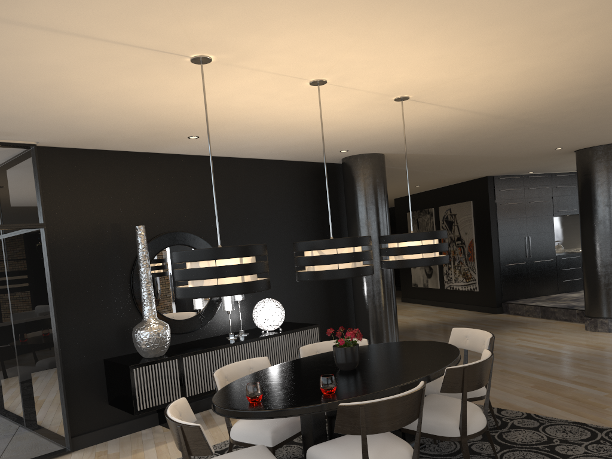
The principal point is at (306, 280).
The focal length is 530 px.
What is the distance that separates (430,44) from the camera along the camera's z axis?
3.04 m

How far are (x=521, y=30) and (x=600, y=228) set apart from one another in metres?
5.72

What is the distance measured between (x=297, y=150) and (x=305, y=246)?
282 cm

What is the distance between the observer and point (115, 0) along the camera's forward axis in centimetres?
222

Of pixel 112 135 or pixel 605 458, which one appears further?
pixel 112 135

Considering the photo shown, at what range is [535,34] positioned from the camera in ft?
9.98

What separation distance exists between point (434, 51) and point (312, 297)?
3972mm

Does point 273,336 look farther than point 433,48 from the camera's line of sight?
Yes

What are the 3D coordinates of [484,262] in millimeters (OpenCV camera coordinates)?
(3620, -364, 10670)

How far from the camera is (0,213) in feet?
14.5

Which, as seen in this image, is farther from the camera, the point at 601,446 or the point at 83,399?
the point at 83,399

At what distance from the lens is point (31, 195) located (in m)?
4.57

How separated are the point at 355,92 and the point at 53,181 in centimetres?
278

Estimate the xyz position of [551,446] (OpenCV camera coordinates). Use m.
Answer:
(1.82, 1.23, 3.90)

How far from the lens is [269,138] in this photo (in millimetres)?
5164

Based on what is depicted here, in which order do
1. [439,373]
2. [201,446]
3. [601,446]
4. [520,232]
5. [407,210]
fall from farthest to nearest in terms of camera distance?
[407,210]
[520,232]
[601,446]
[439,373]
[201,446]

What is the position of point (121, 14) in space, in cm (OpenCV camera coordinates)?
(-82, -118, 234)

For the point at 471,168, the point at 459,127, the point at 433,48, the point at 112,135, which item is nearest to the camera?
the point at 433,48

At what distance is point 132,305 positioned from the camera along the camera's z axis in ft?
16.9

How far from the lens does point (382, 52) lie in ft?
10.2

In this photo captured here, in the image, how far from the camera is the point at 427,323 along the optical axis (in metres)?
10.2

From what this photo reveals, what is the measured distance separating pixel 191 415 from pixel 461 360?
4594 millimetres

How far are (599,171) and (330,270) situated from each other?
20.1 feet
